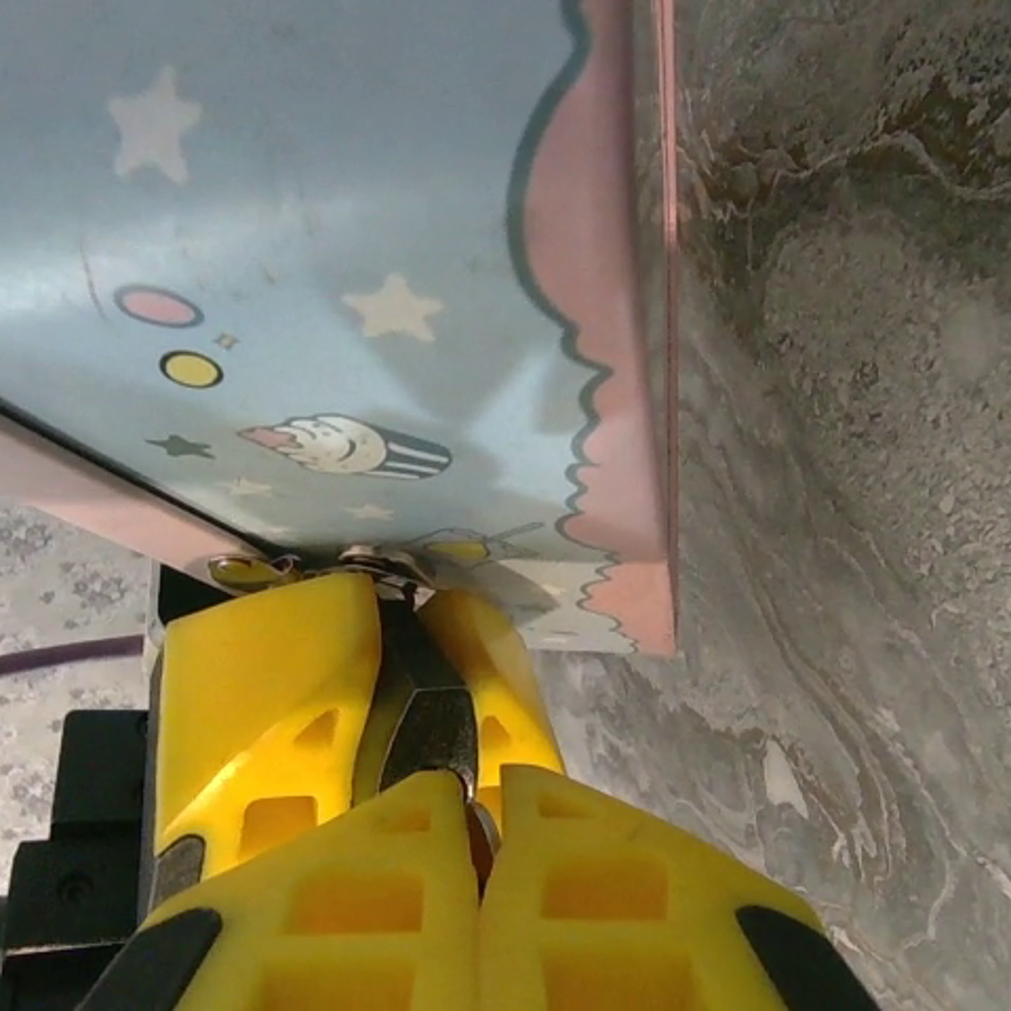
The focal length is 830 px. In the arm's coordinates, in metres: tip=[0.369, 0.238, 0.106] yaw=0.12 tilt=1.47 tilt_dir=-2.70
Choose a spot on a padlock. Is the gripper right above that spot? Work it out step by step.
Padlock: pixel (422, 727)
Where the gripper would land: right of the image
Gap right in the image ≈ -0.011 m
Gap up in the image ≈ 0.003 m
Image right, in the arm's axes = (cos(yaw), sin(yaw)) = (cos(0.12), sin(0.12)) = (0.993, 0.120)
Image up, in the arm's axes = (-sin(yaw), cos(yaw)) = (-0.120, 0.993)
Move = gap right × image right + gap up × image up = -0.011 × (0.993, 0.120) + 0.003 × (-0.120, 0.993) = (-0.011, 0.002) m
Target = tip + move = (0.369, 0.238) + (-0.011, 0.002) = (0.358, 0.240) m
Length of the move = √((-0.011)² + 0.002²) = 0.011 m
Lined up (within 0.02 m)? 0.011 < 0.02, so yes
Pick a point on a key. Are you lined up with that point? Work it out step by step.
Key: pixel (462, 811)
Where the gripper would land: right of the image
Gap right in the image ≈ 0.006 m (measured parallel to the ground, though from here the point appears left of the landing spot)
Gap up in the image ≈ 0.013 m
Image right, in the arm's axes = (cos(yaw), sin(yaw)) = (cos(0.12), sin(0.12)) = (0.993, 0.120)
Image up, in the arm's axes = (-sin(yaw), cos(yaw)) = (-0.120, 0.993)
Move = gap right × image right + gap up × image up = 0.006 × (0.993, 0.120) + 0.013 × (-0.120, 0.993) = (0.004, 0.014) m
Target = tip + move = (0.369, 0.238) + (0.004, 0.014) = (0.373, 0.252) m
Length of the move = √(0.004² + 0.014²) = 0.015 m
Lined up (within 0.02 m)? 0.015 < 0.02, so yes
